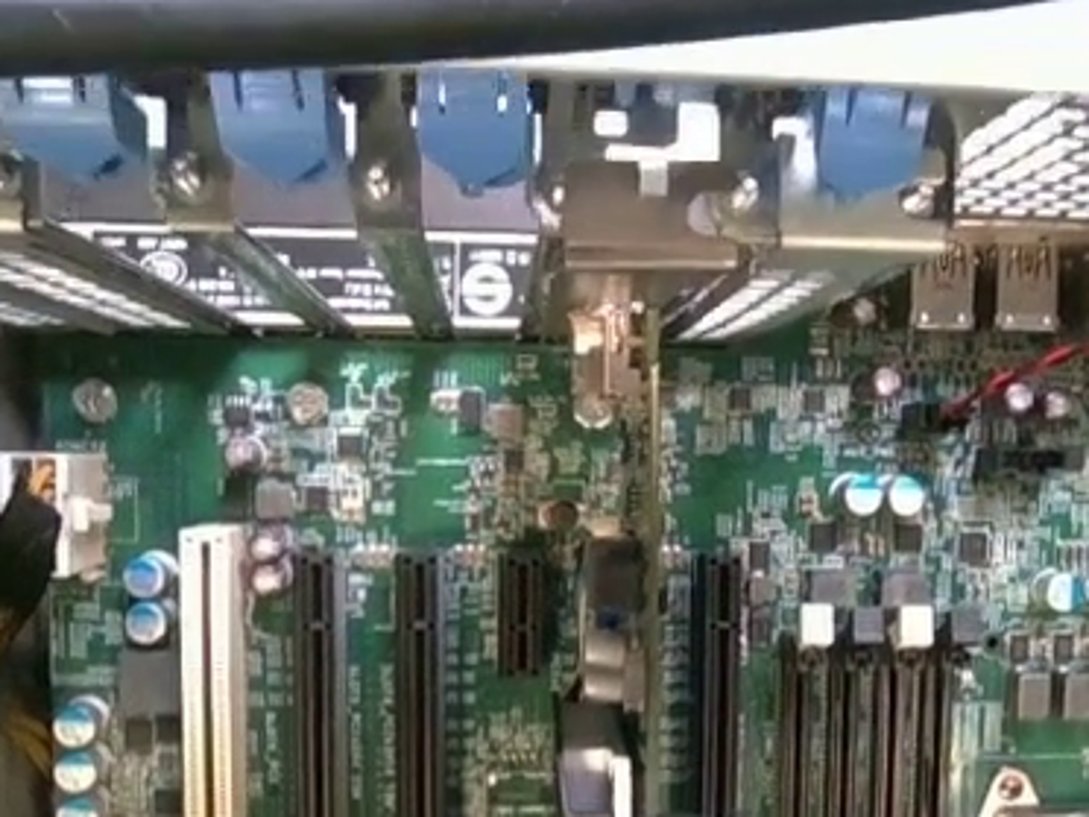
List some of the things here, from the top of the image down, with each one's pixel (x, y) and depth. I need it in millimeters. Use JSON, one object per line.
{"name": "blue plastic clip", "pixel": [285, 127], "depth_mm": 114}
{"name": "blue plastic clip", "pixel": [475, 127], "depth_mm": 116}
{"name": "blue plastic clip", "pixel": [867, 142], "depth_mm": 119}
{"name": "black memory slot", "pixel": [715, 578], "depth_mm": 237}

